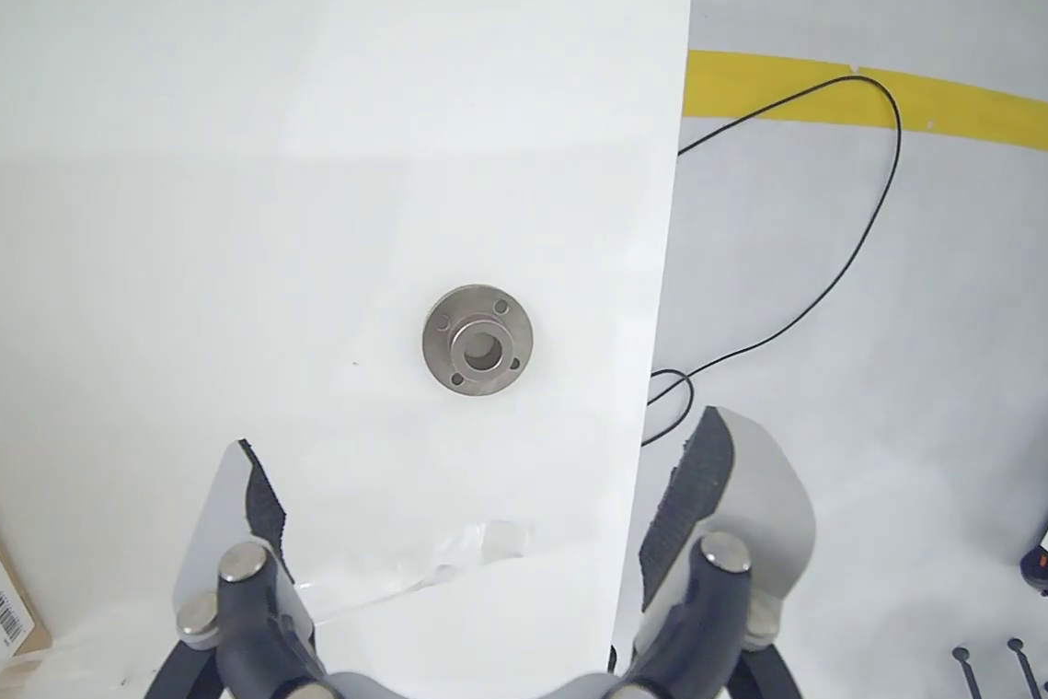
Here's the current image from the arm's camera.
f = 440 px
### How wide is the grey steel flange at 479,340 from the gripper's point of view (inches)?
Around 2.1 in across.

### What's the z-distance of the grey steel flange at 479,340 from the camera (inches)?
It's 8.4 in away.

